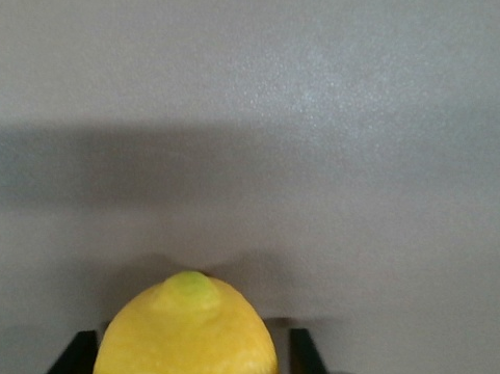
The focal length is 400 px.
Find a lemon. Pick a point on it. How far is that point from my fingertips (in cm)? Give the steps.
Where the fingertips would meet: at (193, 343), depth ≈ 16.4 cm
Lemon: at (186, 372), depth ≈ 11.5 cm
Forward = object depth − fingertip depth = 11.5 − 16.4 = -4.9 cm
Right of the fingertips ≈ 0.1 cm
Down from the fingertips ≈ -0.9 cm
Distance = √(forward² + right² + down²) = √((-4.9)² + 0.1² + (-0.9)²) = 5.0 cm
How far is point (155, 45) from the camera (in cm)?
14.2
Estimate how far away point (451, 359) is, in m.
0.16
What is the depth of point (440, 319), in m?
0.16
